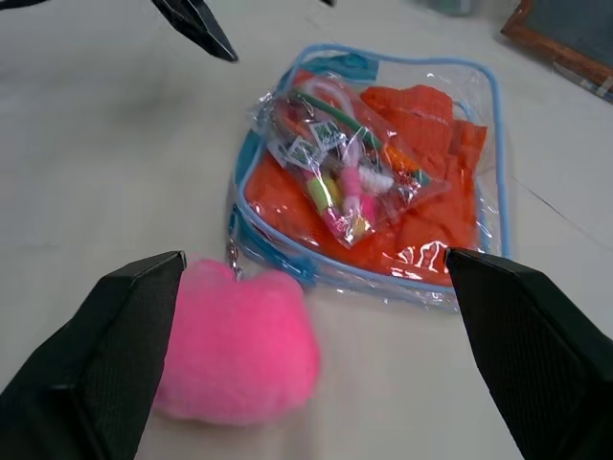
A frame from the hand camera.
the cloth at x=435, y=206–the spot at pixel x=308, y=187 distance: 0.093 m
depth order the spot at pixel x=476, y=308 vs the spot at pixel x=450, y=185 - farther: The spot at pixel x=450, y=185
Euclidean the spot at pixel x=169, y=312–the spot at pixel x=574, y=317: 0.083 m
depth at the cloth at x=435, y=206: 0.268 m
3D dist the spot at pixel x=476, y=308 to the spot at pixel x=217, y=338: 0.113 m
